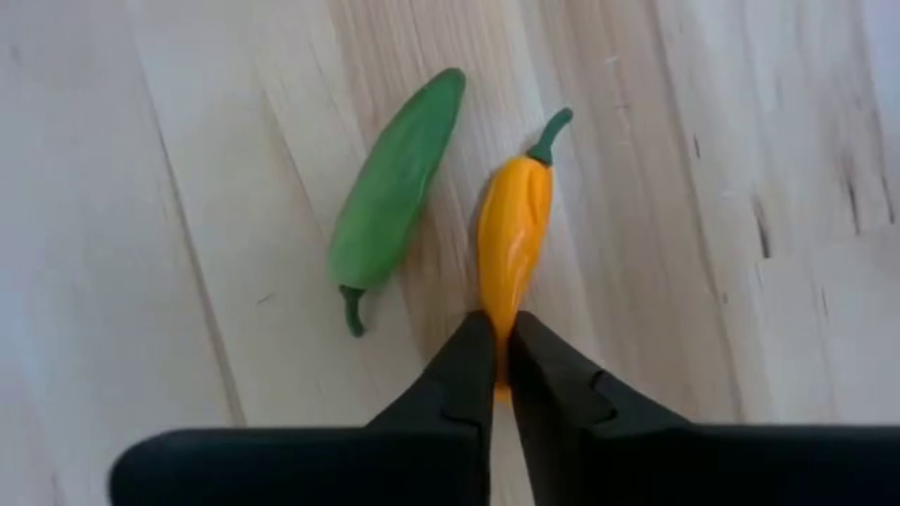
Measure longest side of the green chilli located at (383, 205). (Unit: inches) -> 2.2 in
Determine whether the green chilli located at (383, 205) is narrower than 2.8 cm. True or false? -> True
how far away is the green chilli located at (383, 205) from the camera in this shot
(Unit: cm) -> 9.8 cm
